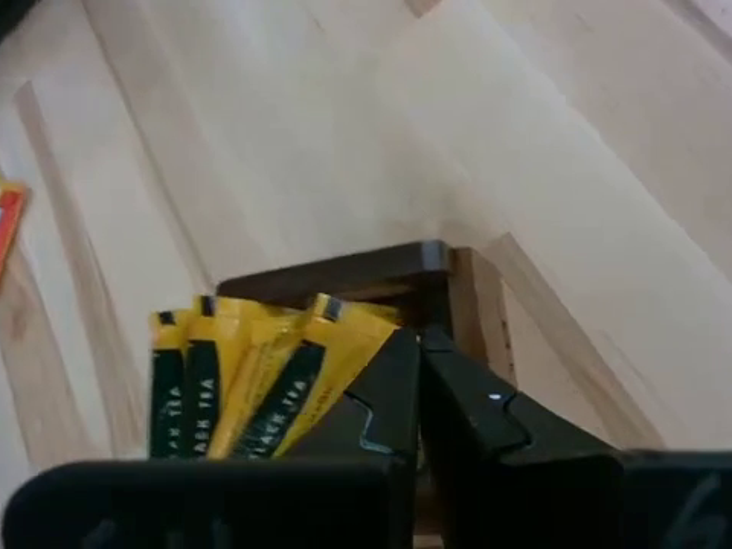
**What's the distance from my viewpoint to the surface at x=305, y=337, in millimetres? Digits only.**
122

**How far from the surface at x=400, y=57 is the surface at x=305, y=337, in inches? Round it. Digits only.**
5

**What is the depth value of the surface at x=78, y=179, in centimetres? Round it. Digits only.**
28

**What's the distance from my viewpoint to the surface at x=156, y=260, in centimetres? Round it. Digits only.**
24

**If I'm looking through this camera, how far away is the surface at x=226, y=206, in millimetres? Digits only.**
232

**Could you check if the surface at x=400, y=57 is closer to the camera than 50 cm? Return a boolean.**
true

